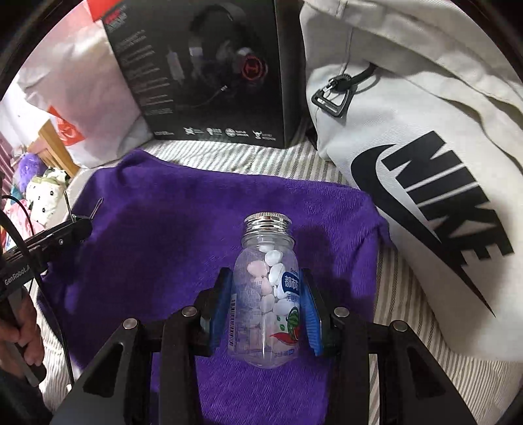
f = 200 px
(1) the pill bottle, width
Tell me briefly.
Solution: 3.5cm, roughly.
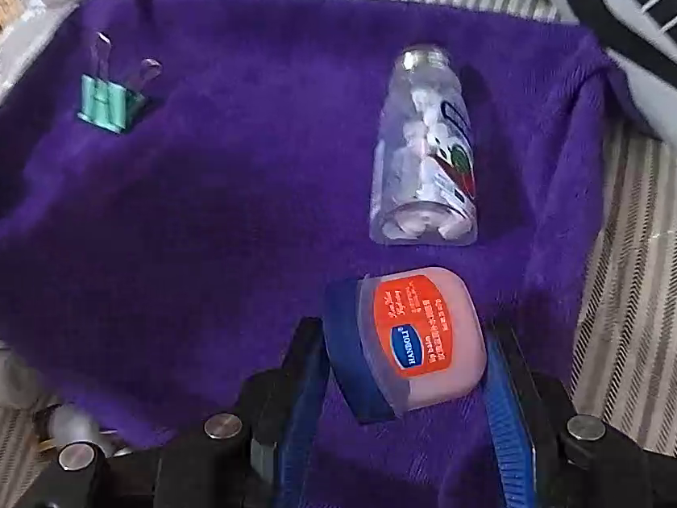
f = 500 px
(2) the small Vaseline jar, width
Tell me briefly.
Solution: 3.5cm, roughly.
